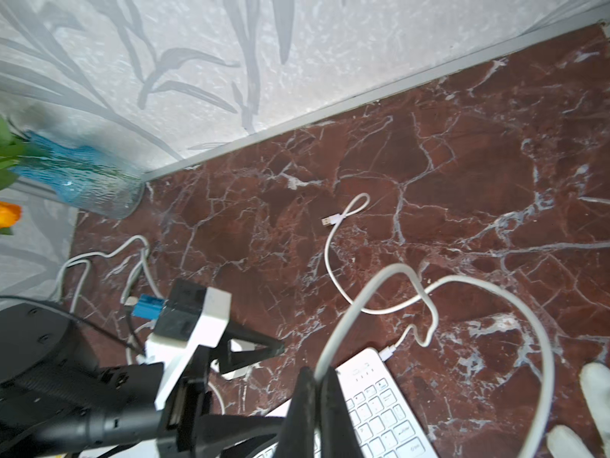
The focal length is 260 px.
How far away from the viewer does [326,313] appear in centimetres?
37.0

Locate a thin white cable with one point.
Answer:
(354, 313)

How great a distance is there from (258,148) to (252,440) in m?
0.426

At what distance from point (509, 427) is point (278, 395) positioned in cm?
27.8

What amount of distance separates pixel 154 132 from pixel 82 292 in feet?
1.335

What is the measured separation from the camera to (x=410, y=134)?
0.380m

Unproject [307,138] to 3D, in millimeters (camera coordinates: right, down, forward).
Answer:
(6, -150, 460)

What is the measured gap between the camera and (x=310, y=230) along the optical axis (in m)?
0.413

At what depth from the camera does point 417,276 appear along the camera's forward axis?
319 millimetres

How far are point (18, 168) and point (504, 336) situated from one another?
2.591 feet

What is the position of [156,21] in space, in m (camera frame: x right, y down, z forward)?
(-0.196, -0.256, 0.351)

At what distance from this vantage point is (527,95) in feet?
1.064

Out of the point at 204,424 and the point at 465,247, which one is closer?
the point at 204,424

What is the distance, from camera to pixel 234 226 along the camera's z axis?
0.484 meters

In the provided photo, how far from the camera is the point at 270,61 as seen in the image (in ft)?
1.323

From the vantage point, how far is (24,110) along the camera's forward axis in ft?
1.579

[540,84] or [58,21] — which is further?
[58,21]

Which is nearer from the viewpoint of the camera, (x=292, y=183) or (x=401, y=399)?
(x=401, y=399)
